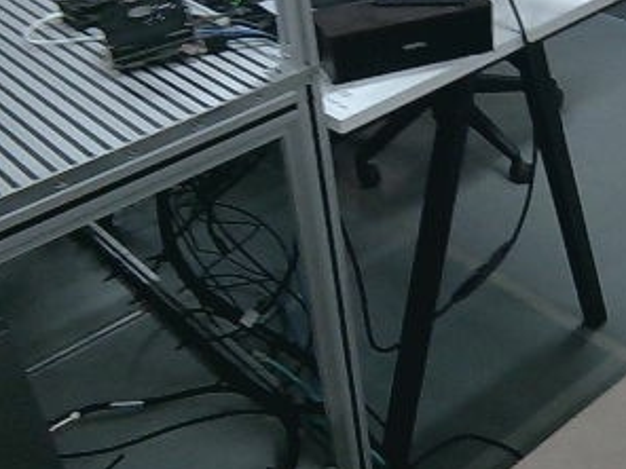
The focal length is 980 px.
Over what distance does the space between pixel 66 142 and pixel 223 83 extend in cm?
17.4

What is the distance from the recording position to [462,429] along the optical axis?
1570 mm

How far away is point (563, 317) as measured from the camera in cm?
174.8

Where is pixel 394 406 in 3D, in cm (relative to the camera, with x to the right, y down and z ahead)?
(12.1, 25.6, 145.2)

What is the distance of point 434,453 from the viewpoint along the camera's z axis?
1538 mm

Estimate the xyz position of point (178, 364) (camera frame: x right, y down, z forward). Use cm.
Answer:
(-22.8, 22.4, 173.5)

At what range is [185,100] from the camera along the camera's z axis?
1.066 metres

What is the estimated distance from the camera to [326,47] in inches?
45.50

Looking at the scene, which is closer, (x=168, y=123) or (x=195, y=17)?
(x=168, y=123)

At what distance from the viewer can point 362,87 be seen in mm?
1167

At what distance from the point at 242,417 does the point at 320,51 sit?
26.18 inches

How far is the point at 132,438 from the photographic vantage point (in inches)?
62.25

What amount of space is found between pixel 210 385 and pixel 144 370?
13.1 centimetres

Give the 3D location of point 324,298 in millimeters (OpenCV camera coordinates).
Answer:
(15, 79, 1208)

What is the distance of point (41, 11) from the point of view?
1.309 m

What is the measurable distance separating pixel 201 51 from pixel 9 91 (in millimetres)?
214

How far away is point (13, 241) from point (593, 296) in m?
1.039

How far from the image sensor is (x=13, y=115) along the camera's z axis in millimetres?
1089

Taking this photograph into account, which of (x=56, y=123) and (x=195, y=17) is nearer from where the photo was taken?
(x=56, y=123)

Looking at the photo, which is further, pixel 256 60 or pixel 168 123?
pixel 256 60

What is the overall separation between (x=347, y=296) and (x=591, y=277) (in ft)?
1.934
